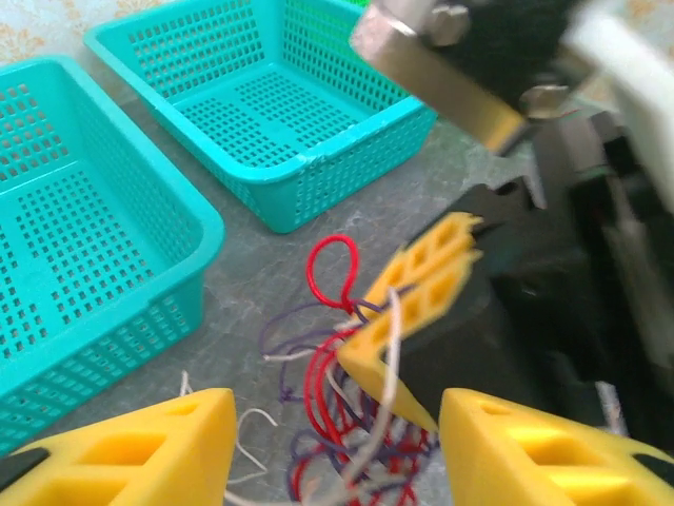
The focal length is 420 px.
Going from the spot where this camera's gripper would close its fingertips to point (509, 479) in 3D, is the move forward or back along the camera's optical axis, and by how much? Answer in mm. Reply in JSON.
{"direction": "back", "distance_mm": 34}

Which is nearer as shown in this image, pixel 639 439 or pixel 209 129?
pixel 639 439

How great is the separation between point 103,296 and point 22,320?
6.4 cm

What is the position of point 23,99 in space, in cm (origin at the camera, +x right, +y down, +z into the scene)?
(-30.8, -15.4, 41.0)

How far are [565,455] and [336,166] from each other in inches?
11.62

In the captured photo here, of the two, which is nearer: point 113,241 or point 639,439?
point 639,439

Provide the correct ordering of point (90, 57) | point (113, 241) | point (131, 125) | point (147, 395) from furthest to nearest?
point (90, 57), point (113, 241), point (131, 125), point (147, 395)

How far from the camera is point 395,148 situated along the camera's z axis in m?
0.40

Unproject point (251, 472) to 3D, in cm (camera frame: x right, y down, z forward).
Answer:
(-5.1, 13.8, 26.0)

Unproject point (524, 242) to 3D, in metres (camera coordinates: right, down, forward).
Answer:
(0.044, -0.003, 0.094)

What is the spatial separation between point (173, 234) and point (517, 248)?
0.28m

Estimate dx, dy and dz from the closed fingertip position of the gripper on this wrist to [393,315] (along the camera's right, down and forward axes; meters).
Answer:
(0.017, -0.016, 0.031)

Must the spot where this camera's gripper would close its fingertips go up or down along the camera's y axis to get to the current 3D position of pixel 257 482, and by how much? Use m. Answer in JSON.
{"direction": "down", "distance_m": 0.108}

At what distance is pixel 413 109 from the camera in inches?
13.01

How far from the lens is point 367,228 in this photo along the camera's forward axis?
39.0 cm

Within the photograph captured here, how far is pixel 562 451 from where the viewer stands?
0.232ft

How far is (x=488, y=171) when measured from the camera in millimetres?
437

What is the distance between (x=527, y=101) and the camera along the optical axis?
0.07 meters

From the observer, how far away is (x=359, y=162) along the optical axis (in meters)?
0.37

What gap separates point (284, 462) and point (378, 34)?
0.26 metres

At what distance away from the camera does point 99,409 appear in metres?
0.29

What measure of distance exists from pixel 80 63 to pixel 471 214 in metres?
0.55

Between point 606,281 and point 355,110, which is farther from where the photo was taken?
point 355,110

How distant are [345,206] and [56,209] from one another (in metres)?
0.29

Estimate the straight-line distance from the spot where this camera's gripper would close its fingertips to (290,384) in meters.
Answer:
0.21

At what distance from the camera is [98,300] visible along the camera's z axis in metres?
0.35

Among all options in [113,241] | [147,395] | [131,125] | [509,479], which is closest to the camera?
[509,479]
